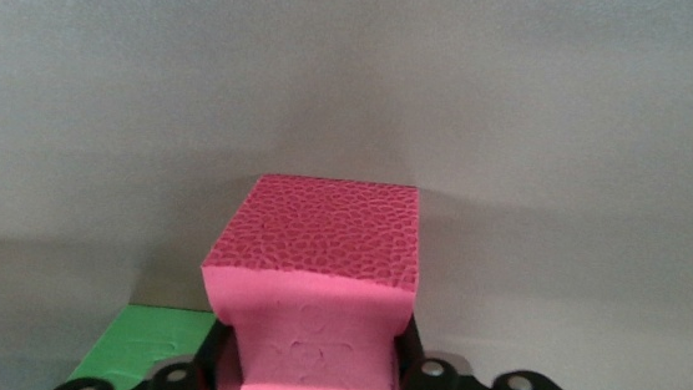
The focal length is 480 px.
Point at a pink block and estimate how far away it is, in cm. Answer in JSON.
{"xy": [310, 271], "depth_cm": 12.6}
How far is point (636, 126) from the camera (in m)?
0.160
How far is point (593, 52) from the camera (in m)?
0.153
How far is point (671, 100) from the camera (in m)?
0.155
